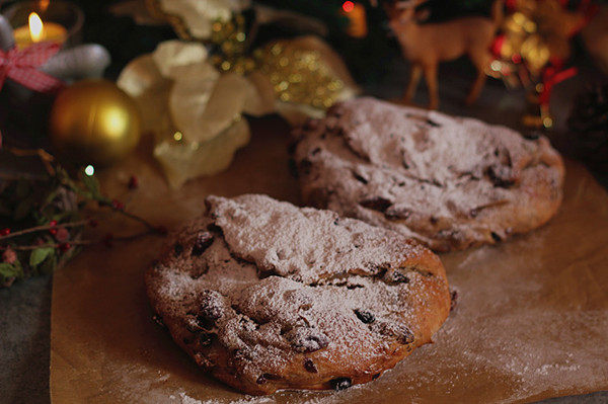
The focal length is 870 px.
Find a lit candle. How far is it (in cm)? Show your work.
Location: (40, 32)
Opposite edges: (15, 33), (67, 31)
Apparent span = √((67 - 15)² + (33 - 31)²) = 52 px
Real span ≈ 3.9 cm
Distance = focal length · real span / apparent span = 870 · 3.9 / 52 = 65.2 cm
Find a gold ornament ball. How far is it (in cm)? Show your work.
Location: (94, 123)
Opposite edges: (50, 119), (140, 126)
Apparent span = √((140 - 50)² + (126 - 119)²) = 90 px
Real span ≈ 6.5 cm
Distance = focal length · real span / apparent span = 870 · 6.5 / 90 = 62.8 cm
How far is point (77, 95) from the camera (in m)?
0.621
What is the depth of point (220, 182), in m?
0.656
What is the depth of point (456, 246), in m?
0.586
